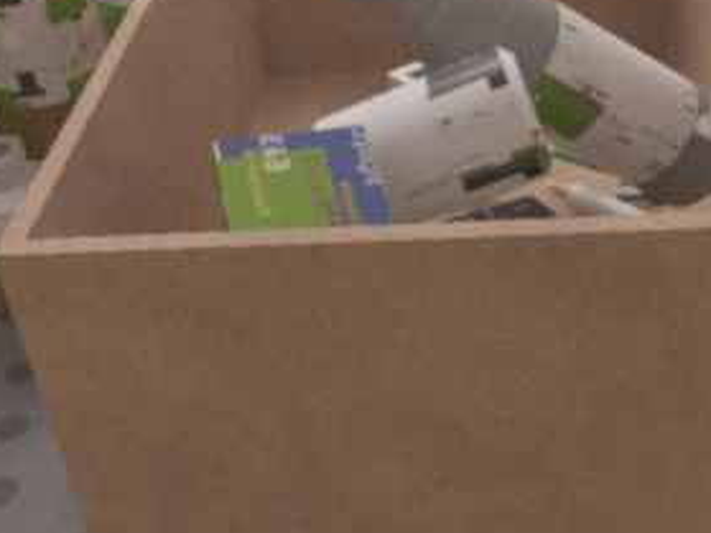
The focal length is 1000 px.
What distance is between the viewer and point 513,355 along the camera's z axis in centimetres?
38.3

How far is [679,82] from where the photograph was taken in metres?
0.619

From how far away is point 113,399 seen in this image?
15.91 inches

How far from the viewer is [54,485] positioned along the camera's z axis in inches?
22.26

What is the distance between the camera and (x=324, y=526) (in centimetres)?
44.7

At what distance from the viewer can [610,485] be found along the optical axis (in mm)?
425

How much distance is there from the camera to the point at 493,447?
1.357 ft

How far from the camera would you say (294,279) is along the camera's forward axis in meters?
0.365

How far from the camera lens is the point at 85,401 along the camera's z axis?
40.6cm
